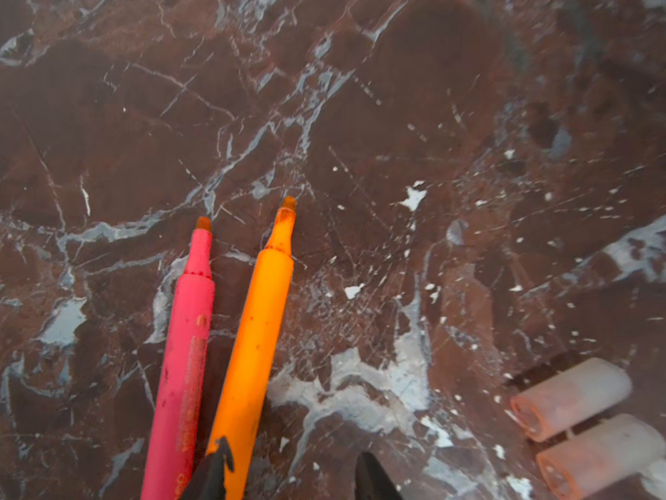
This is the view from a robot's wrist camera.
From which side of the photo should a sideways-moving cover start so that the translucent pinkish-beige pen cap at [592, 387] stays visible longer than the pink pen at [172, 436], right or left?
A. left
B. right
A
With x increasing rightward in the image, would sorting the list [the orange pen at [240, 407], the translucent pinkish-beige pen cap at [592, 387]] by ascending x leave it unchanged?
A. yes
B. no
A
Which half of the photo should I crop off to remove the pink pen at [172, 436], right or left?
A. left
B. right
A
